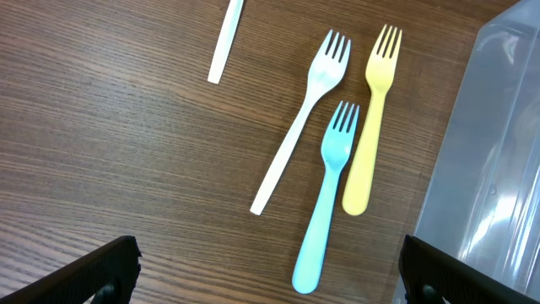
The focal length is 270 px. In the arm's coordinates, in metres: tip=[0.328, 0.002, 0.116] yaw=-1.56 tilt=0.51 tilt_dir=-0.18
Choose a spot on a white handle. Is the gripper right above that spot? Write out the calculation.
White handle: at (285, 150)
Spot straight below the gripper: (252, 200)
Gap right in the picture ≈ 0.027 m
Gap up in the picture ≈ 0.041 m
Picture right, in the arm's axes = (cos(yaw), sin(yaw)) = (cos(-1.56), sin(-1.56)) = (0.011, -1.000)
Picture up, in the arm's axes = (-sin(yaw), cos(yaw)) = (1.000, 0.011)
Move = gap right × picture right + gap up × picture up = 0.027 × (0.011, -1.000) + 0.041 × (1.000, 0.011) = (0.041, -0.027) m
Target = tip + move = (0.328, 0.002) + (0.041, -0.027) = (0.369, -0.025) m
Length of the move = √(0.041² + (-0.027)²) = 0.049 m
Lined up (within 0.02 m)? 0.049 ≥ 0.02, so no
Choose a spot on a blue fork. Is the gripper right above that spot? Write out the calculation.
Blue fork: at (338, 139)
Spot straight below the gripper: (252, 200)
Gap right in the picture ≈ 0.072 m
Gap up in the picture ≈ 0.050 m
Picture right, in the arm's axes = (cos(yaw), sin(yaw)) = (cos(-1.56), sin(-1.56)) = (0.011, -1.000)
Picture up, in the arm's axes = (-sin(yaw), cos(yaw)) = (1.000, 0.011)
Move = gap right × picture right + gap up × picture up = 0.072 × (0.011, -1.000) + 0.050 × (1.000, 0.011) = (0.051, -0.071) m
Target = tip + move = (0.328, 0.002) + (0.051, -0.071) = (0.379, -0.069) m
Length of the move = √(0.051² + (-0.071)²) = 0.087 m
Lined up (within 0.02 m)? 0.087 ≥ 0.02, so no
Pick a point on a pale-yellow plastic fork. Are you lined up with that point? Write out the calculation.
Pale-yellow plastic fork: at (383, 58)
Spot straight below the gripper: (252, 200)
Gap right in the picture ≈ 0.110 m
Gap up in the picture ≈ 0.121 m
Picture right, in the arm's axes = (cos(yaw), sin(yaw)) = (cos(-1.56), sin(-1.56)) = (0.011, -1.000)
Picture up, in the arm's axes = (-sin(yaw), cos(yaw)) = (1.000, 0.011)
Move = gap right × picture right + gap up × picture up = 0.110 × (0.011, -1.000) + 0.121 × (1.000, 0.011) = (0.122, -0.109) m
Target = tip + move = (0.328, 0.002) + (0.122, -0.109) = (0.450, -0.107) m
Length of the move = √(0.122² + (-0.109)²) = 0.164 m
Lined up (within 0.02 m)? 0.164 ≥ 0.02, so no
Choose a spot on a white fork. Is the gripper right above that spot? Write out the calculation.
White fork: at (329, 64)
Spot straight below the gripper: (252, 200)
Gap right in the picture ≈ 0.060 m
Gap up in the picture ≈ 0.110 m
Picture right, in the arm's axes = (cos(yaw), sin(yaw)) = (cos(-1.56), sin(-1.56)) = (0.011, -1.000)
Picture up, in the arm's axes = (-sin(yaw), cos(yaw)) = (1.000, 0.011)
Move = gap right × picture right + gap up × picture up = 0.060 × (0.011, -1.000) + 0.110 × (1.000, 0.011) = (0.111, -0.059) m
Target = tip + move = (0.328, 0.002) + (0.111, -0.059) = (0.439, -0.057) m
Length of the move = √(0.111² + (-0.059)²) = 0.126 m
Lined up (within 0.02 m)? 0.126 ≥ 0.02, so no
